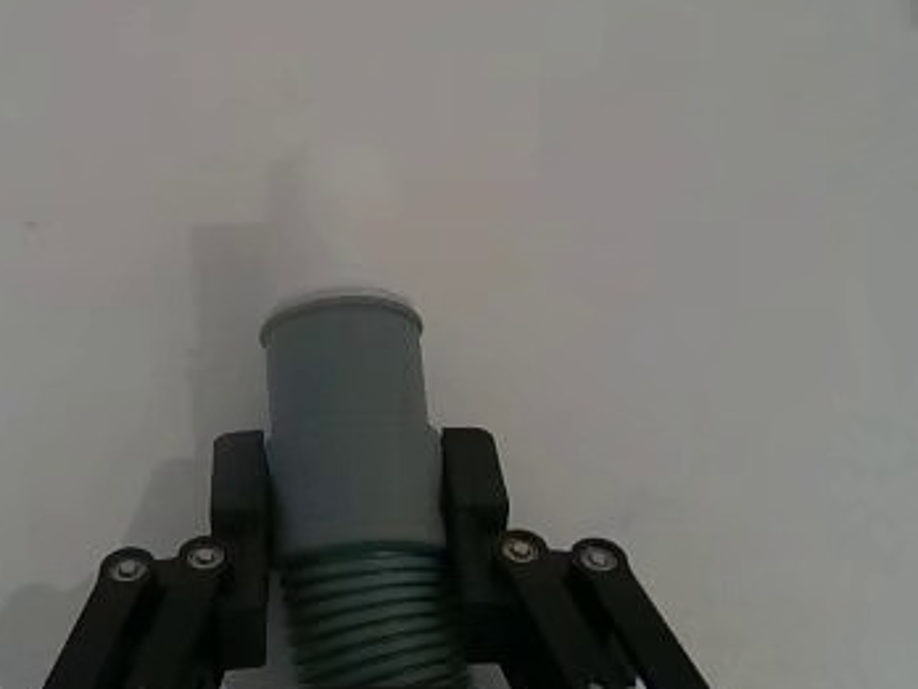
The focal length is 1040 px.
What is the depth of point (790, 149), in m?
0.20
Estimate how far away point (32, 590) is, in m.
0.16
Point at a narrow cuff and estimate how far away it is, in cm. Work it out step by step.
Position in the image: (346, 410)
Edge pixels: (347, 297), (358, 553)
Apparent span = √((358 − 347)² + (553 − 297)²) = 256 px
Actual span ≈ 3.9 cm
Distance = focal length × actual span ÷ apparent span = 1040 × 3.9 ÷ 256 = 15.8 cm
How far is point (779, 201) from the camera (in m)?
0.20
